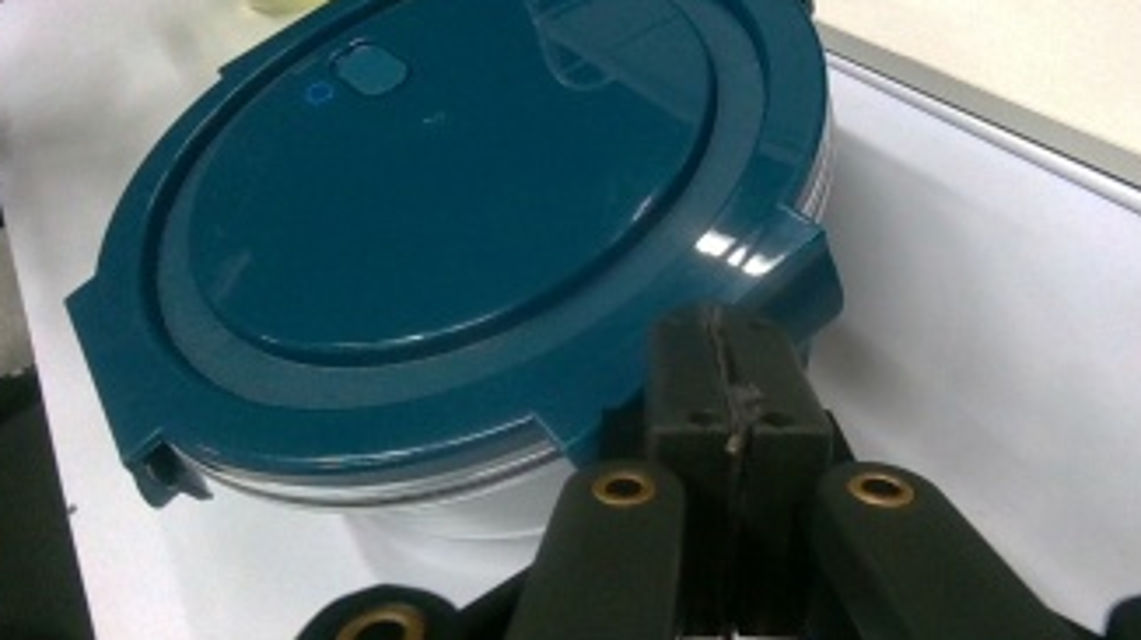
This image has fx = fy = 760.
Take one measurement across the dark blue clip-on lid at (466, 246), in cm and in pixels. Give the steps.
Real size ≈ 12.0 cm
Endpoints: (95, 376), (828, 120)
Size in pixels = √((828 - 95)² + (376 - 120)²) = 776 px
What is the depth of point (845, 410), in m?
0.168
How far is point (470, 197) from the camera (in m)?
0.126
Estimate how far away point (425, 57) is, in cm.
16.7
